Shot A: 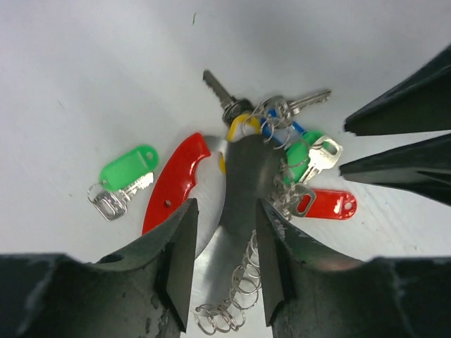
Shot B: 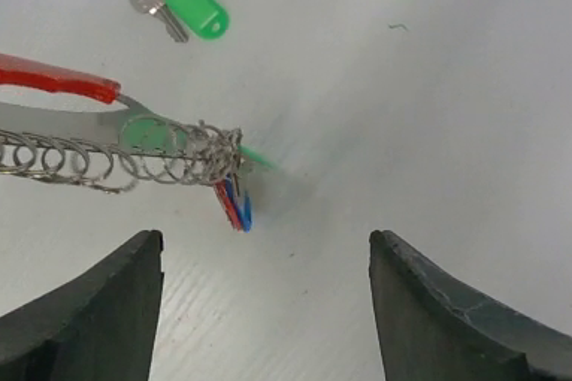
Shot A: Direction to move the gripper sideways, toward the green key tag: left.
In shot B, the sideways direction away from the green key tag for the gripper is right.
